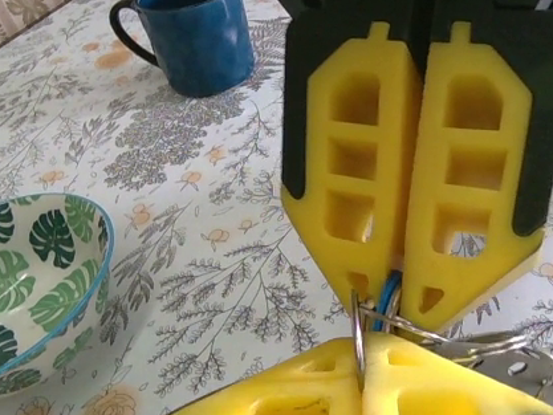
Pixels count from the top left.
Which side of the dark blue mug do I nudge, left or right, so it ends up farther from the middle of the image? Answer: Right.
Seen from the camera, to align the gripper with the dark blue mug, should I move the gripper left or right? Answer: Left.
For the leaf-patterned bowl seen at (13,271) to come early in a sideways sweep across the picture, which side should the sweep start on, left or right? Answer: Left.
